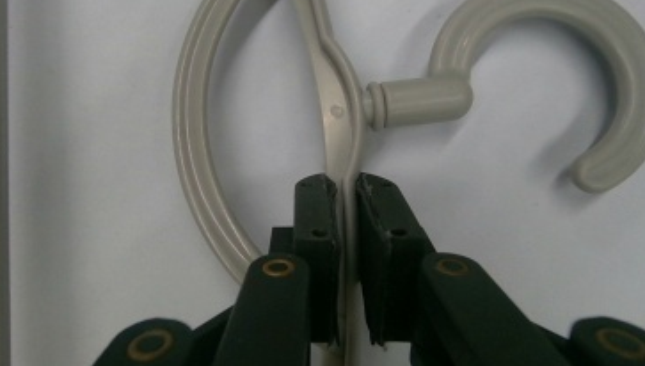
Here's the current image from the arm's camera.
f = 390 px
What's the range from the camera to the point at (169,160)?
115 millimeters
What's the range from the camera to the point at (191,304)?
107 millimeters
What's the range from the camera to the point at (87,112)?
118 millimeters
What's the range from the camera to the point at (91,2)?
123 millimeters
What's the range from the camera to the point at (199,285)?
107 millimeters
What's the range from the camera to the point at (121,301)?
110 millimeters
